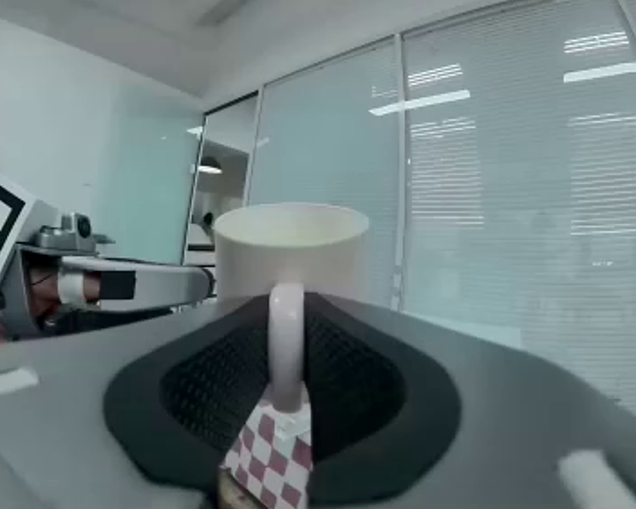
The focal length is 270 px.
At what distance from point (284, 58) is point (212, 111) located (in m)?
1.199

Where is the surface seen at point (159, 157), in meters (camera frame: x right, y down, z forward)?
(-1.658, -0.926, 2.440)

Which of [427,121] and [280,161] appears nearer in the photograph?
[427,121]

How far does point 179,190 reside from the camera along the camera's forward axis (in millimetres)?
2709

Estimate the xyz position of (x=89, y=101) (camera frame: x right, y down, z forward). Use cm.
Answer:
(-213.2, -125.6, 174.3)

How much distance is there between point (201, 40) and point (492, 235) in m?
3.537

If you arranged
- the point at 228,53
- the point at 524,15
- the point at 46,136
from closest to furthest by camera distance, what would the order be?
the point at 524,15, the point at 46,136, the point at 228,53

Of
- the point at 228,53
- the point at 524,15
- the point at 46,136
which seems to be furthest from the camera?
the point at 228,53

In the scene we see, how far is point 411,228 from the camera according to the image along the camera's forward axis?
132.6 cm

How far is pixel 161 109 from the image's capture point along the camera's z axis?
230.2 cm

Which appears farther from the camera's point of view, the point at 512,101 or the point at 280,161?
the point at 280,161

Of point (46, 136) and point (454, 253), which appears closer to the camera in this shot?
point (454, 253)

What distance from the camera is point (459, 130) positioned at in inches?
45.22

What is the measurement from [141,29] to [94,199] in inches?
75.39

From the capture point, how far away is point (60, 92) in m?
1.513

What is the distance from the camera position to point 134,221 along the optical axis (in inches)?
95.08

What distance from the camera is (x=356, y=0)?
137.5 cm

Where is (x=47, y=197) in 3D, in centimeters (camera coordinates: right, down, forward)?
(-233.9, -31.3, 172.7)

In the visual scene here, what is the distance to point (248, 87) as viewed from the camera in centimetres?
212.2

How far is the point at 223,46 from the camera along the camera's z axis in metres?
2.451

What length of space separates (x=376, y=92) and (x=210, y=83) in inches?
88.32

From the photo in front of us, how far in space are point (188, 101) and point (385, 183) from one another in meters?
2.488
